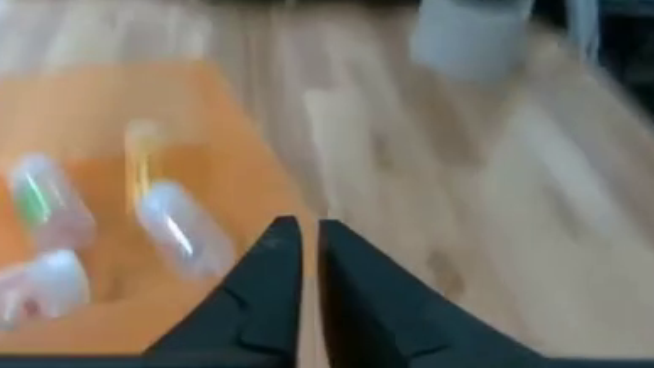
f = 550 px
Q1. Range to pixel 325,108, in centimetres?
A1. 46.3 cm.

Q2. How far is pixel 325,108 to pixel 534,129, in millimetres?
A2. 183 mm.

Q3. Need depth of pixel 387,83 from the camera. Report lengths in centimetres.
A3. 51.2 cm.

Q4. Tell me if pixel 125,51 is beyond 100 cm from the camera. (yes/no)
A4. No.

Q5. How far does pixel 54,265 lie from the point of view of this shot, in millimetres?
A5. 260 mm.

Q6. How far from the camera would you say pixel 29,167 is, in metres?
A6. 0.306 m.

